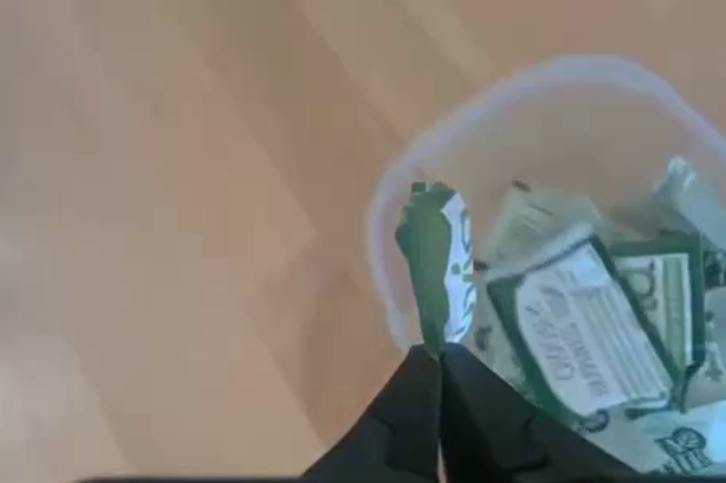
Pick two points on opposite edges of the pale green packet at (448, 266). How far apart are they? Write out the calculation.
Real size ≈ 1.4 cm
Endpoints: (408, 270), (473, 264)
Size in pixels = sqrt((473 - 408)^2 + (270 - 264)^2) = 65 px
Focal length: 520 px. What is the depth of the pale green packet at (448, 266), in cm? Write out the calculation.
Depth = focal length * real size / size in pixels = 520 * 1.4 / 65 = 11.2 cm
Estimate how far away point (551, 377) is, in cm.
15.0
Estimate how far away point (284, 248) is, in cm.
21.9
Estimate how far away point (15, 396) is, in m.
0.269
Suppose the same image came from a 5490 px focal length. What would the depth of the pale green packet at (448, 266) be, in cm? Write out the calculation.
Depth = focal length * real size / size in pixels = 5490 * 1.4 / 65 = 118.2 cm
